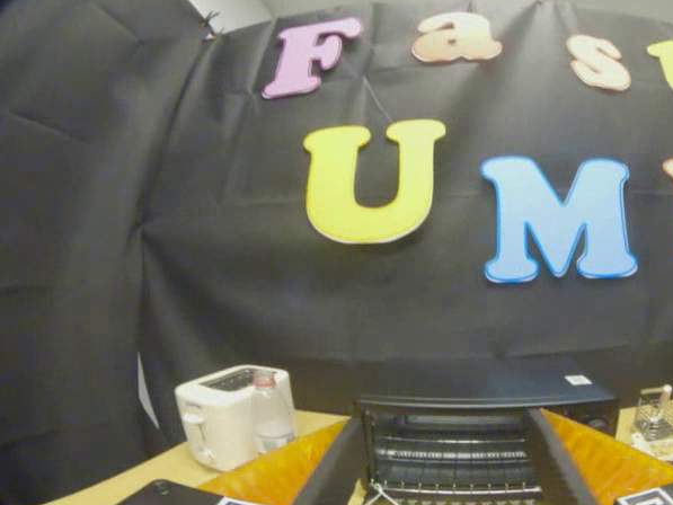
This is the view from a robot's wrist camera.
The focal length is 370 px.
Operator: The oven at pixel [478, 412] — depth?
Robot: Approx. 36.5 cm
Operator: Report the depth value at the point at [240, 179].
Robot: Approx. 92.9 cm
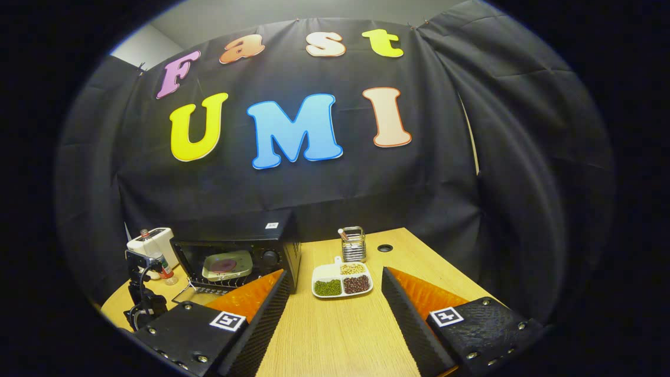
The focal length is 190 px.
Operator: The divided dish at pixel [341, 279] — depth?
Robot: Approx. 45.9 cm
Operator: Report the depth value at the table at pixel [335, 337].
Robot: Approx. 26.1 cm
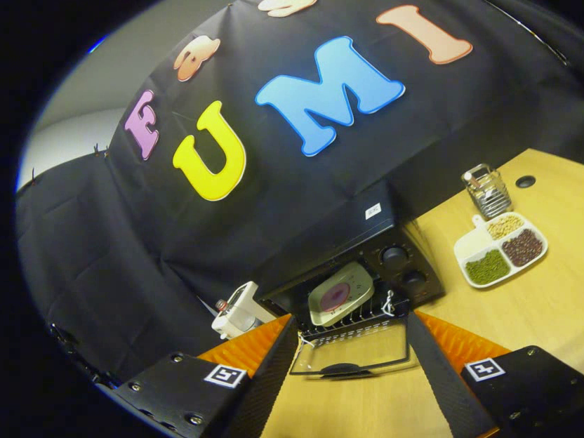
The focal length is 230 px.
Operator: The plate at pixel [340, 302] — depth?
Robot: Approx. 40.3 cm
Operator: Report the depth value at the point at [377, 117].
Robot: Approx. 53.2 cm
